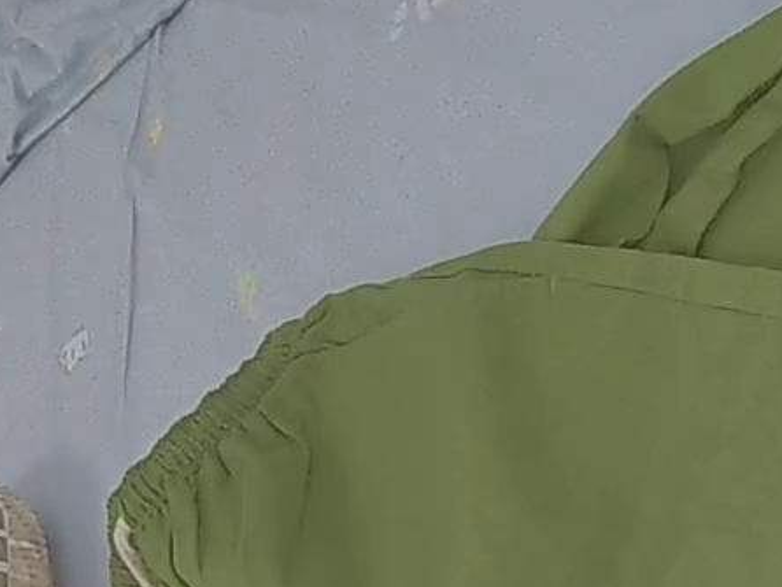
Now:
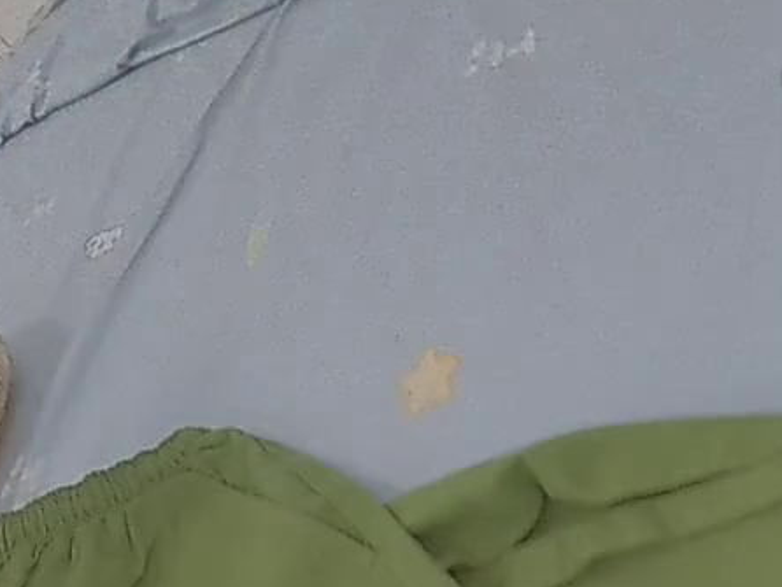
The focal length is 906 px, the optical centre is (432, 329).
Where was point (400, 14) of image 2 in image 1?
[287, 9]
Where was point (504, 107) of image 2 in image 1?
[449, 78]
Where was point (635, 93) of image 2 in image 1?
[590, 21]
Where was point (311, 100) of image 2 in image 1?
[230, 132]
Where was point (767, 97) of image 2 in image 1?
out of view
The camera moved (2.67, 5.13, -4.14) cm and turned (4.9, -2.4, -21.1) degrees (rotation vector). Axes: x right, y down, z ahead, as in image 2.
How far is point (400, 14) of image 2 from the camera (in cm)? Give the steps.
In image 1: (287, 9)
Lens distortion: too large to triangulate
Depth by eye: about 67.4 cm
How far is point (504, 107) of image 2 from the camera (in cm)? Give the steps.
In image 1: (449, 78)
Lens distortion: small
Without the rotation = (449, 78) rotated by (-4.9, 2.4, 21.1) degrees = (559, 187)
Shift in y = 187 - 107 = 80 px
Pixels from centre = 187 - 329 = -142 px
Depth = (focal length * move down - pixels from centre * move ahead) / shift = (906 * 5.13 - (-142) * (-4.14)) / 80 = (4647.78 - 587.88) / 80 = 4059.9 / 80 = 50.7 cm
